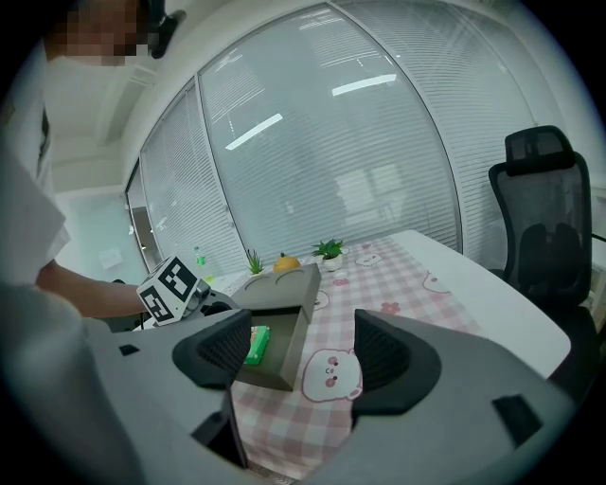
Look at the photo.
[request] Which has more distance from the camera: the container seen at 284,318 or point 374,138? It may not be in the frame, in which case answer unknown.
[reply] Point 374,138.
[request] At which pixel can you see any package, and how far away, in inches? It may not be in the frame, in which case answer unknown.
[reply] 257,346, 7.8 inches
[request] How far are point 295,201 and point 196,260 from each other?
[reply] 34.6 inches.
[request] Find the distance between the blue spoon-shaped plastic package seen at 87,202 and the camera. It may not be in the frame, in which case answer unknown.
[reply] unknown
